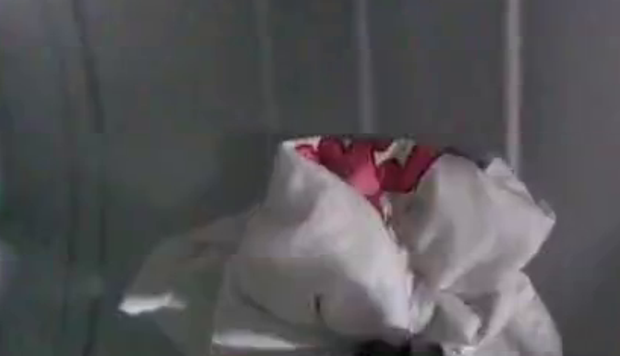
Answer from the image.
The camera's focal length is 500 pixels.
What's the straight distance from the surface at (103, 290) over to the surface at (125, 231)? Use a full sentence.
The segment joining the surface at (103, 290) and the surface at (125, 231) has a length of 0.027 m.
Give me the range from the camera to the surface at (32, 203). Use a full sentence.
From the viewpoint of this photo, the surface at (32, 203) is 0.229 m away.
The surface at (125, 231) closer than 0.11 m to the lens? Answer yes or no.
no
Tell me how far into the scene the surface at (82, 226) sits, measured from the camera. Use a full sentence.
From the viewpoint of this photo, the surface at (82, 226) is 0.229 m away.
Please tell me the depth of the surface at (212, 179) as seen from the camera. Use a full sentence.
The distance between the lens and the surface at (212, 179) is 0.220 m.
